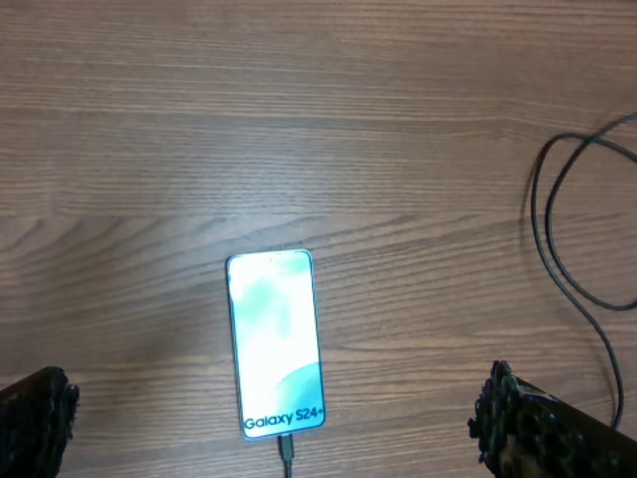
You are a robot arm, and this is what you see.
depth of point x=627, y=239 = 20.5 inches
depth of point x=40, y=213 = 12.9 inches
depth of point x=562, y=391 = 18.8 inches
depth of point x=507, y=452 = 3.6 inches
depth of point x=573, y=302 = 19.0 inches
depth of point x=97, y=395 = 13.1 inches
